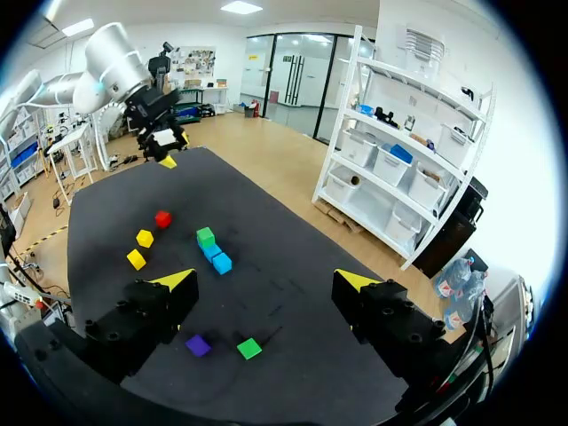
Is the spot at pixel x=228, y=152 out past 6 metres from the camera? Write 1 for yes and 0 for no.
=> 0
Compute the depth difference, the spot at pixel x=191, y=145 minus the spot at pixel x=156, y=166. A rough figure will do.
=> ~1.9 metres.
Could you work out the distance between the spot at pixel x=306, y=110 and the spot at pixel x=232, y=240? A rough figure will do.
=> ~3.6 metres.
